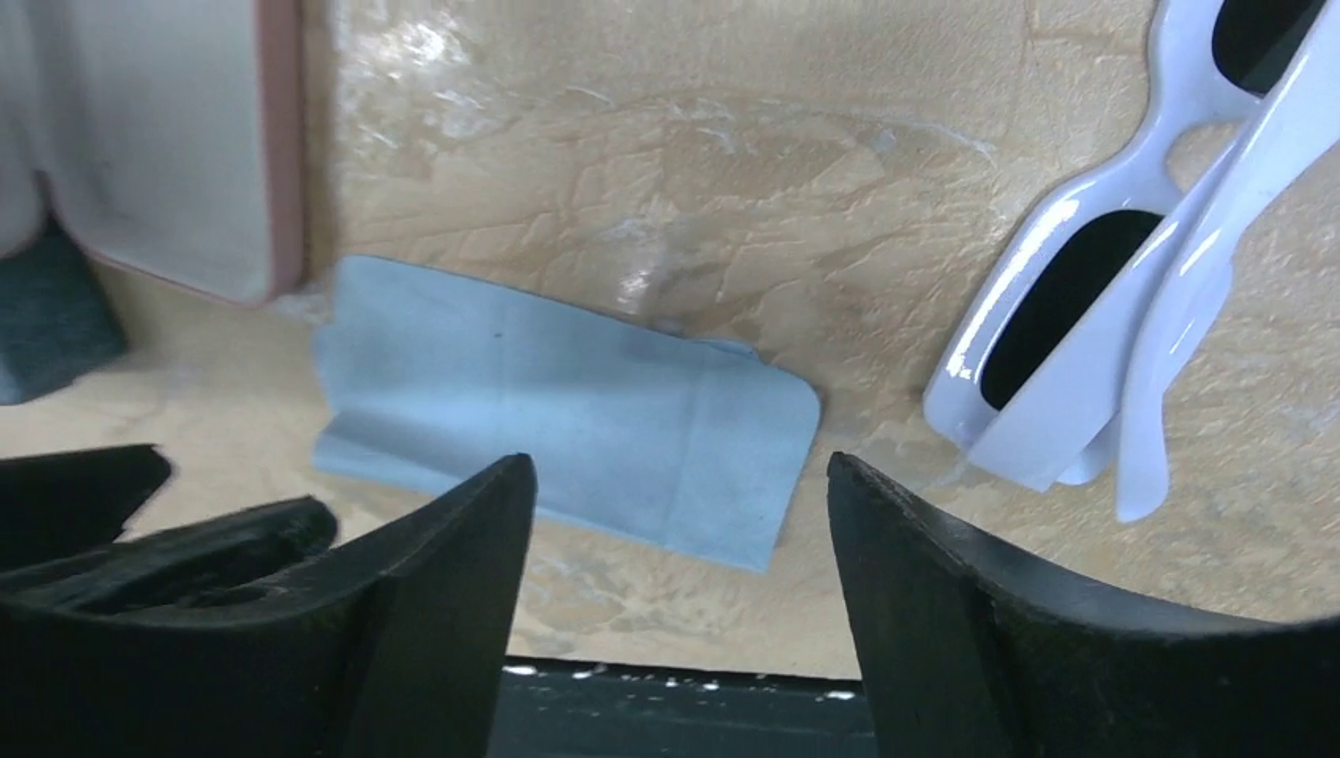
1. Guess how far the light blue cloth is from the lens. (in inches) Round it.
8
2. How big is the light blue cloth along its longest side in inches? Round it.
6
